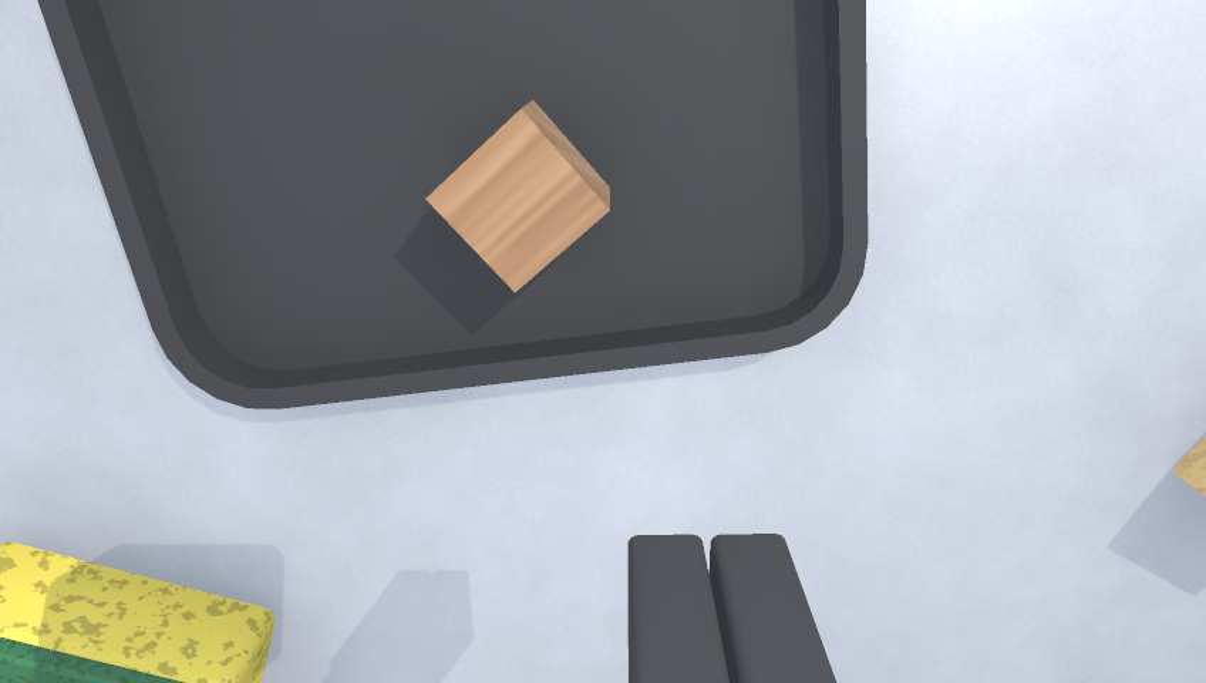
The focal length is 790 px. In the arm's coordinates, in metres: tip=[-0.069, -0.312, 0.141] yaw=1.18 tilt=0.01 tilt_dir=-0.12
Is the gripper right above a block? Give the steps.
Block: at (522, 197)
Where the gripper would land: (654, 320)
Gap right in the picture: about -0.026 m
Gap up in the picture: about 0.034 m
Picture right, in the arm's axes = (cos(yaw), sin(yaw)) = (cos(1.18), sin(1.18)) = (0.381, 0.925)
Picture up, in the arm's axes = (-sin(yaw), cos(yaw)) = (-0.925, 0.381)
Move = gap right * picture right + gap up * picture up = -0.026 * (0.381, 0.925) + 0.034 * (-0.925, 0.381) = (-0.041, -0.011) m
Target = tip + move = (-0.069, -0.312) + (-0.041, -0.011) = (-0.110, -0.323) m
Distance to move = sqrt((-0.041)^2 + (-0.011)^2) = 0.042 m
Lined up (within 0.02 m)? 0.042 >= 0.02, so no
